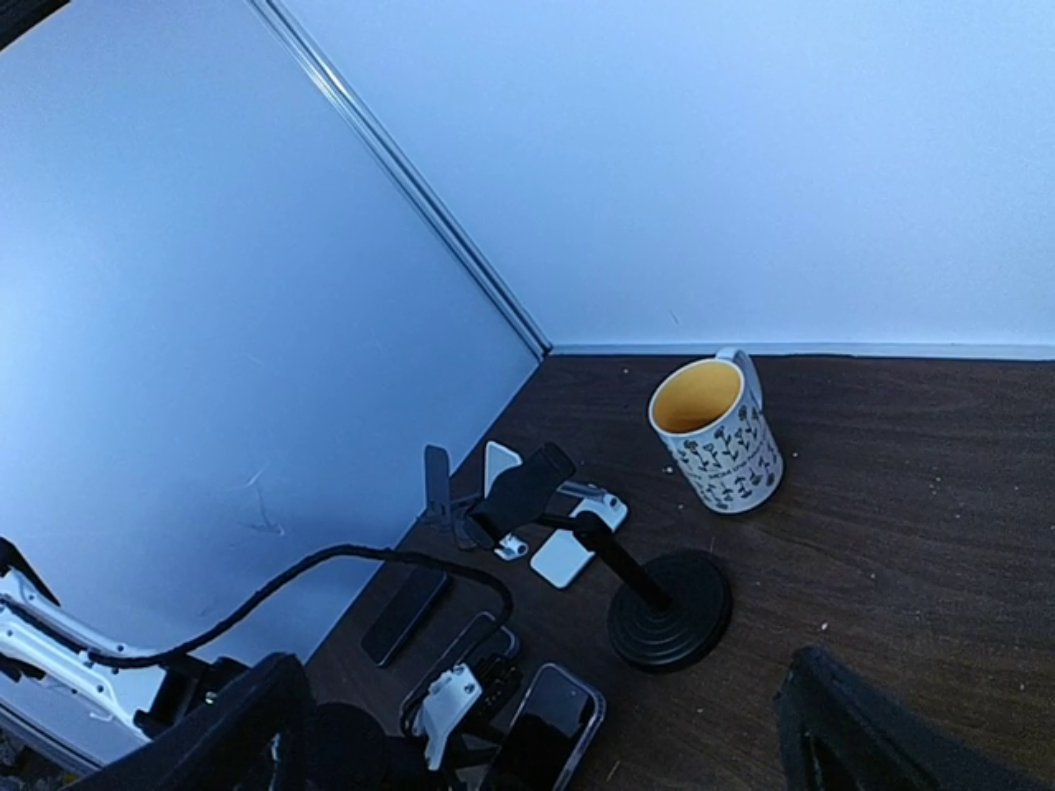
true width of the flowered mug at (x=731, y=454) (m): 0.08
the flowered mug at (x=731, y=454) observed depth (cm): 43
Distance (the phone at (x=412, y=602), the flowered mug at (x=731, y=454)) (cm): 43
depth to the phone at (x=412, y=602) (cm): 64
